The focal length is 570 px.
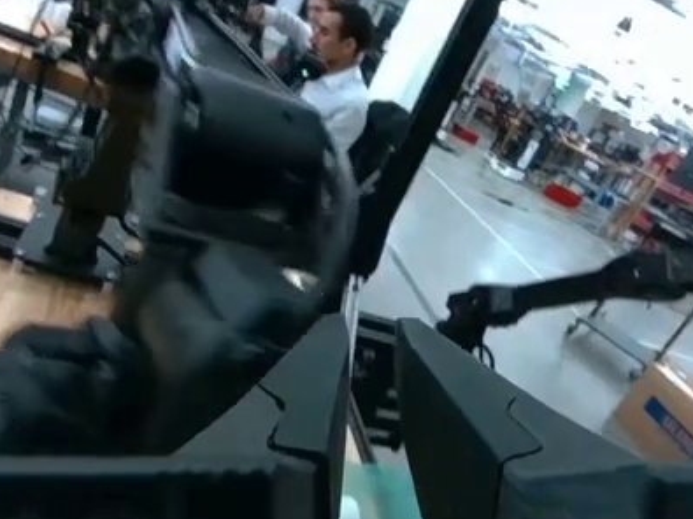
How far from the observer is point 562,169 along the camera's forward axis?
566.2cm

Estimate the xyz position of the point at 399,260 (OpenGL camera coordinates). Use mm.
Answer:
(333, -4, -3686)

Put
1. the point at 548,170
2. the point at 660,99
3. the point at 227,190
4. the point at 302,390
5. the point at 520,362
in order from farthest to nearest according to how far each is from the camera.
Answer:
the point at 548,170
the point at 660,99
the point at 520,362
the point at 227,190
the point at 302,390

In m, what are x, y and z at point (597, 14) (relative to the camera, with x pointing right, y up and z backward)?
(2.222, 2.174, -5.061)

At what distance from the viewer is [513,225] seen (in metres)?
5.27

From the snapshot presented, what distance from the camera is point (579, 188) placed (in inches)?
220.31

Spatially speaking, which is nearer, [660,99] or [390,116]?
[390,116]

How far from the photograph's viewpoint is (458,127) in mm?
5876

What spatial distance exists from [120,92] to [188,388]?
331 mm

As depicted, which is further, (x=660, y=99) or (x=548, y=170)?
(x=548, y=170)

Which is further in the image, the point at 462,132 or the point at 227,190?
the point at 462,132

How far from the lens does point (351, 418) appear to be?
2.334 ft

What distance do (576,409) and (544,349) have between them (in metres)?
0.61

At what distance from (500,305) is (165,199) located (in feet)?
2.38

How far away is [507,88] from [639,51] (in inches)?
46.11

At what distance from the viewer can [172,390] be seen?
185 millimetres

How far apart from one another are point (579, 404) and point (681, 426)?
493 millimetres

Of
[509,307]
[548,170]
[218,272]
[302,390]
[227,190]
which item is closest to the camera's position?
[302,390]

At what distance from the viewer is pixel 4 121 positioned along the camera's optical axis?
2.55m

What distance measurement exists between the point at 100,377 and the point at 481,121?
19.491 feet

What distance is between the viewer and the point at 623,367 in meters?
3.90

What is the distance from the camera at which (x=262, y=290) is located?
0.19m

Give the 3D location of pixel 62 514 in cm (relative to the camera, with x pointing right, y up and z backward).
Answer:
(-1.8, -1.6, -3.5)
